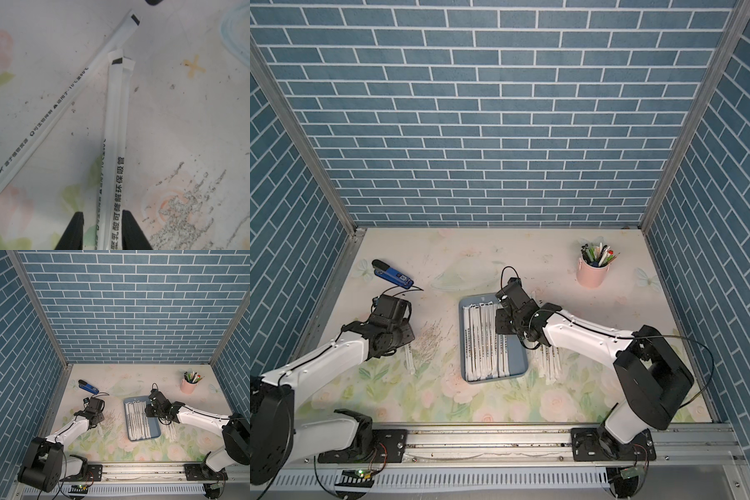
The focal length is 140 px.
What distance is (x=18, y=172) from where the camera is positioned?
0.344 feet

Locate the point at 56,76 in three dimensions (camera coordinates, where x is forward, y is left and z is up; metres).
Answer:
(0.121, 0.063, 0.041)

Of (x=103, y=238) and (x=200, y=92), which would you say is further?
(x=200, y=92)

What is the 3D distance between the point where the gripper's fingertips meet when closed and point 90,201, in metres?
0.033

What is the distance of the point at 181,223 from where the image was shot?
13.8cm

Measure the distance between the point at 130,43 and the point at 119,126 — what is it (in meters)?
0.076

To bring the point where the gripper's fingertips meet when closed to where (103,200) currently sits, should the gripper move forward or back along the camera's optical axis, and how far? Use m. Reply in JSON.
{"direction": "forward", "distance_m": 0.030}

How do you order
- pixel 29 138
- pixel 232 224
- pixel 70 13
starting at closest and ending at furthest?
pixel 29 138 → pixel 70 13 → pixel 232 224

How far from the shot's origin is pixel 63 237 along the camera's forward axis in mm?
63

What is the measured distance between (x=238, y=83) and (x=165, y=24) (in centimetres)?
9.4

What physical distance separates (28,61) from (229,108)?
7.82 inches

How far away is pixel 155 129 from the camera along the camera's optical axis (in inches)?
5.52

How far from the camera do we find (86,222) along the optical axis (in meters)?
0.116

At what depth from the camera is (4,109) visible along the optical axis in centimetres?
10.7

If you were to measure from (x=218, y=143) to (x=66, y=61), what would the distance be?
0.543 feet

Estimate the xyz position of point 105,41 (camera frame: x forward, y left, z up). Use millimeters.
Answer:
(136, 20, 74)

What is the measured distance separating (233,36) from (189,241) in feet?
0.648

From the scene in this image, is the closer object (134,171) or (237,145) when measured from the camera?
(134,171)

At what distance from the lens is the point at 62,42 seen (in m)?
0.126

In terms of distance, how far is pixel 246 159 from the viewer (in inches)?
6.36

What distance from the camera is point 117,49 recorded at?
138 mm

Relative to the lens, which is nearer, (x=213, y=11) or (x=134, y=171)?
(x=134, y=171)

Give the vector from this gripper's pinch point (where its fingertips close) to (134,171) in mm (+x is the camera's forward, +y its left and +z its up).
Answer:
(40, -24, 15)

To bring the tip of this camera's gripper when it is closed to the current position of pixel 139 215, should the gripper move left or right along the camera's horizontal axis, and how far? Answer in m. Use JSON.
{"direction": "right", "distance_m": 0.028}

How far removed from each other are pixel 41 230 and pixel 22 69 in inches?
5.26

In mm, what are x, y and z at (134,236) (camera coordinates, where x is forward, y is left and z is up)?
(68, -5, -51)

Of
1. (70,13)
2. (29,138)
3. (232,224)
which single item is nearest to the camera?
(29,138)
